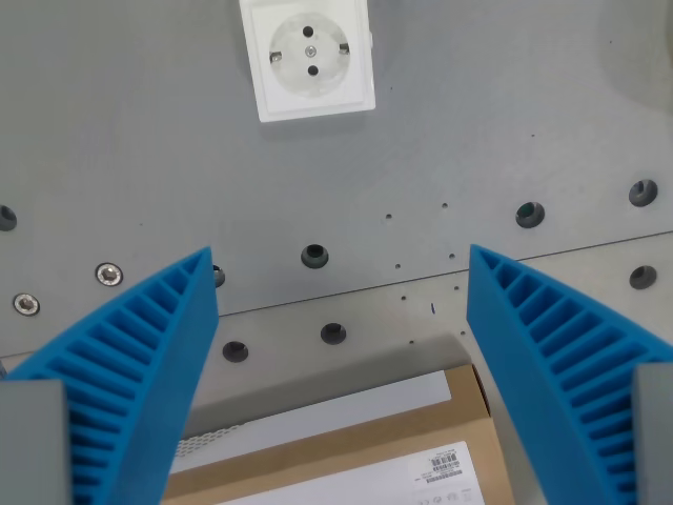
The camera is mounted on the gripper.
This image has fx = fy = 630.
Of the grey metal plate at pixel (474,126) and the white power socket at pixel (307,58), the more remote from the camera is the grey metal plate.
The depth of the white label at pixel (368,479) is 16 in.
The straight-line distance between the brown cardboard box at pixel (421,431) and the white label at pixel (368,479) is 2 in.
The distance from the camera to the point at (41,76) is 14 in.
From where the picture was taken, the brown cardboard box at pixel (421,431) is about 16 in away.
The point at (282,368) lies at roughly 18 in from the camera.
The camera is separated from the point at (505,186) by 16 in.
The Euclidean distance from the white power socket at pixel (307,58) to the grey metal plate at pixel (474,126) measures 4 in.
